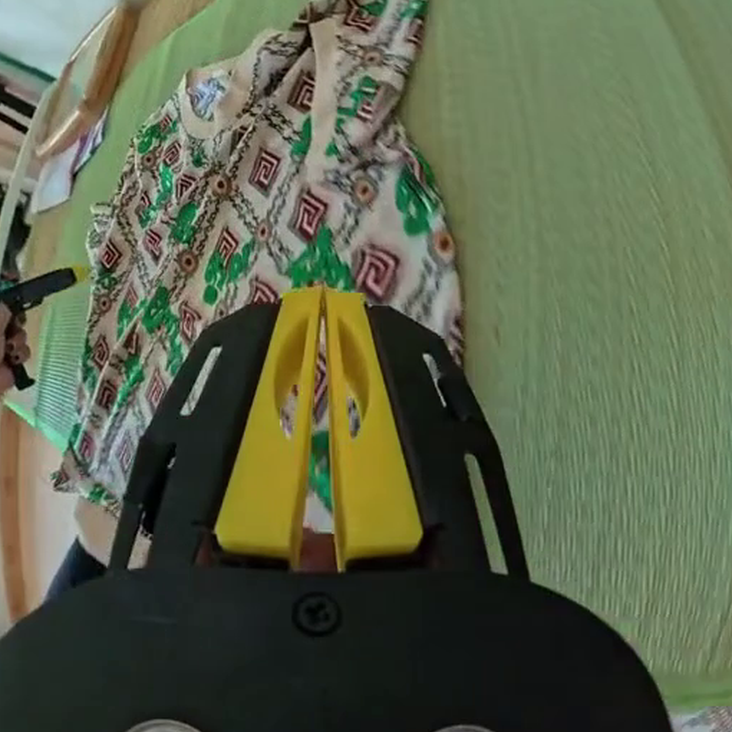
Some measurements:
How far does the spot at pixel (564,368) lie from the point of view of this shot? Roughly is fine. 8 in
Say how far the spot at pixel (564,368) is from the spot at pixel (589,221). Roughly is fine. 3 in
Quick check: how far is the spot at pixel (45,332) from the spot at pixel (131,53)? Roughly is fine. 23 in
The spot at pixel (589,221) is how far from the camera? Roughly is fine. 7 in
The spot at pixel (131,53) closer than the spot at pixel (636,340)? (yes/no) No
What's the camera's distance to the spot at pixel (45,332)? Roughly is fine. 23 in
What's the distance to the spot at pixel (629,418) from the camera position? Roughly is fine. 7 in
